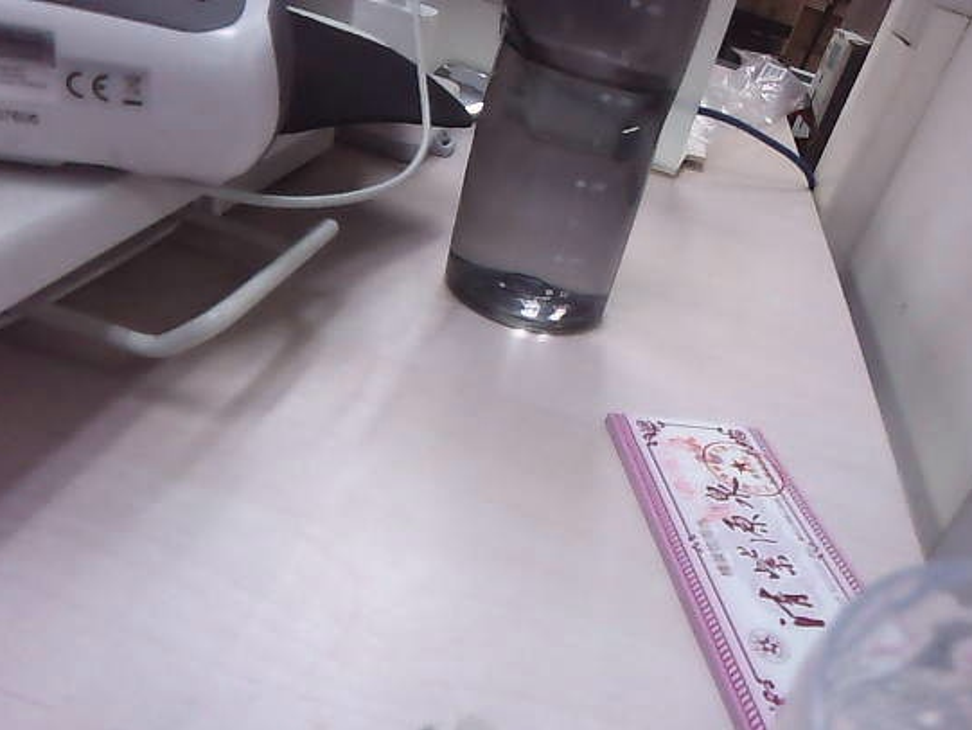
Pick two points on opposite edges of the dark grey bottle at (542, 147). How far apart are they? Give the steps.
Physical span: about 6.8 cm
Opposite edges: (474, 131), (649, 173)
Apparent span = sqrt((649 - 474)^2 + (173 - 131)^2) = 180 px
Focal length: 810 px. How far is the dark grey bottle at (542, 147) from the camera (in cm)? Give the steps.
Depth = focal length * physical span / apparent span = 810 * 6.8 / 180 = 30.6 cm
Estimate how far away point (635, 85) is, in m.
0.281
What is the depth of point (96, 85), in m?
0.181
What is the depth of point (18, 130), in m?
0.182
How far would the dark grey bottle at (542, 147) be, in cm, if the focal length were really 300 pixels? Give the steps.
Depth = focal length * physical span / apparent span = 300 * 6.8 / 180 = 11.3 cm
